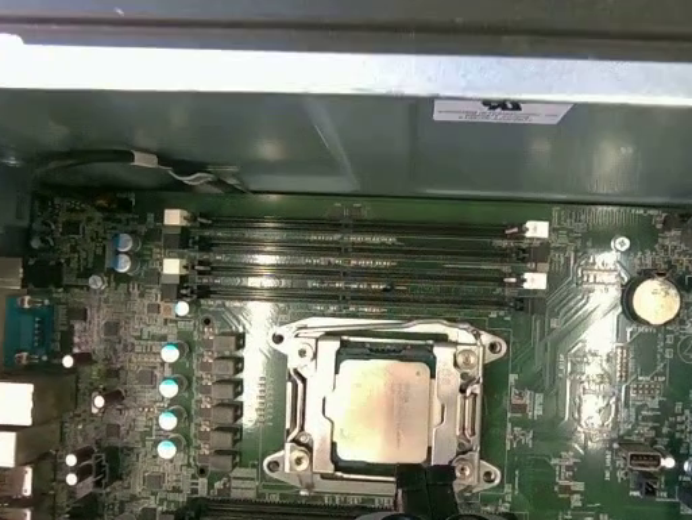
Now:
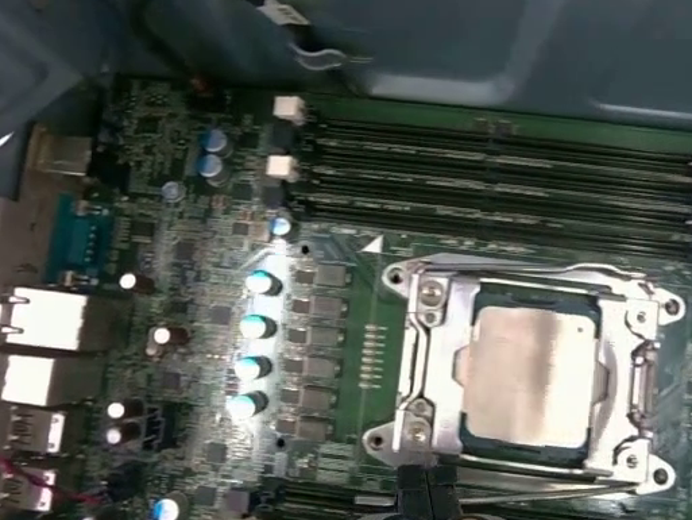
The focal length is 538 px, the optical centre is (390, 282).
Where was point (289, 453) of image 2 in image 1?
[208, 478]
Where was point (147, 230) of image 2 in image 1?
[81, 314]
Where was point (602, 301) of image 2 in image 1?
[436, 349]
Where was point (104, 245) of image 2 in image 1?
[48, 329]
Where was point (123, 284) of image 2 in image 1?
[65, 364]
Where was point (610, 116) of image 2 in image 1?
[440, 196]
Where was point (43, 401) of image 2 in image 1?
[12, 464]
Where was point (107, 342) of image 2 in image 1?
[57, 410]
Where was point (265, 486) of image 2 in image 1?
[190, 507]
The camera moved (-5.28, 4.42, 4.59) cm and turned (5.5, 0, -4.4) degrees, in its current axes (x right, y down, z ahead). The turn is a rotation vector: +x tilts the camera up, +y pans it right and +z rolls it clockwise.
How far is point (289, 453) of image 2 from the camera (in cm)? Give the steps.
In image 1: (208, 478)
Lens distortion: small
Corrected for the turn = (208, 478) rotated by (-5.5, 0, 4.4) degrees = (184, 523)
Parallax in x = 184 - 289 = -105 px
Pixels from centre = 184 - 390 = -206 px
Depth = (focal length × move right - pixels from centre × move ahead) / parallax = (538 × (-5.28) - (-206) × 4.59) / (-105) = (-2840.64 - (-945.54)) / (-105) = -1895.1 / (-105) = 18.0 cm
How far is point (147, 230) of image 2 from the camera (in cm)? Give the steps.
In image 1: (81, 314)
Lens distortion: small
Corrected for the turn = (81, 314) rotated by (-5.5, 0, 4.4) degrees = (75, 342)
Parallax in y = 342 - 230 = 112 px
Pixels from centre = 342 - 282 = 60 px
Depth = (focal length × move down - pixels from centre × move ahead) / parallax = (538 × 4.42 - 60 × 4.59) / 112 = (2377.96 - 275.4) / 112 = 2102.56 / 112 = 18.8 cm
